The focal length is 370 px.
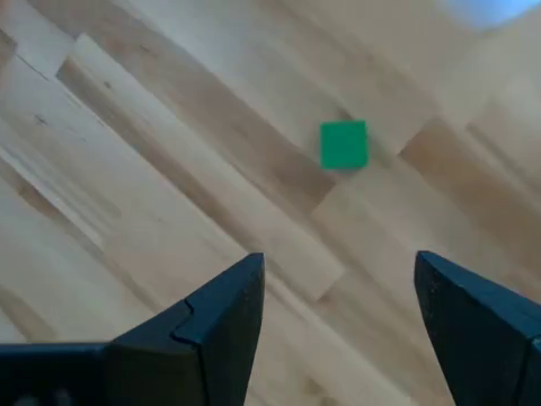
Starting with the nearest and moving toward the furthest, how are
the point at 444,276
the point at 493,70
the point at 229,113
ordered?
the point at 444,276 < the point at 493,70 < the point at 229,113

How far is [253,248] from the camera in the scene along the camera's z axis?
29.1cm

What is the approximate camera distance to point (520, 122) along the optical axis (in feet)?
0.76

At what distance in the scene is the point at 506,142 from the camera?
0.768ft

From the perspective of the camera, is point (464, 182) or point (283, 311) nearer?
point (464, 182)

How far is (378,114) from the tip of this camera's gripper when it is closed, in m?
0.18

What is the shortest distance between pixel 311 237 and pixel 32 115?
255mm

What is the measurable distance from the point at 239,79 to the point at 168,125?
0.07 metres

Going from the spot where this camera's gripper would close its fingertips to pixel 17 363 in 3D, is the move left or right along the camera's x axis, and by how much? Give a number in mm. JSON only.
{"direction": "left", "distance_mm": 46}

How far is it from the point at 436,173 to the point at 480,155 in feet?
0.10

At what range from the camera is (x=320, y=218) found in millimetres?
274

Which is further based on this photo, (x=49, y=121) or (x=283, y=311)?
(x=49, y=121)

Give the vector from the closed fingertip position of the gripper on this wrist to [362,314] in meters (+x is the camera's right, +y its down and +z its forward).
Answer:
(0.049, 0.067, 0.168)

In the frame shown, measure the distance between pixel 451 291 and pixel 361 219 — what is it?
189mm

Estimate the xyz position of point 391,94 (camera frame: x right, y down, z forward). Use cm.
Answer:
(8.6, -7.7, 25.0)

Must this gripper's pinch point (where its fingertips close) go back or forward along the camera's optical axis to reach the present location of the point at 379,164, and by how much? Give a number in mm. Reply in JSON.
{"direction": "forward", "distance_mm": 151}

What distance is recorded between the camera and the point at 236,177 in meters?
0.29

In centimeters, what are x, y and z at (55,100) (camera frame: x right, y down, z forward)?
(-17.5, -8.4, 31.8)

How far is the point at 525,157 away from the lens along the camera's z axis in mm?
232

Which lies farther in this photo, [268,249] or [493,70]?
[268,249]

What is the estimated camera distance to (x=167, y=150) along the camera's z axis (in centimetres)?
29.9

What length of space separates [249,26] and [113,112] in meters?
0.13

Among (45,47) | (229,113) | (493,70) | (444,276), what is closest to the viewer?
(444,276)

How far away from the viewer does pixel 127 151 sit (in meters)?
0.31

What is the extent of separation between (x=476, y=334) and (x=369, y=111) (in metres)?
0.21

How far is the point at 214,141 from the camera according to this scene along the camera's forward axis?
11.34 inches

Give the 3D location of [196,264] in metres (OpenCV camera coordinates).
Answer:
(-0.059, 0.050, 0.305)
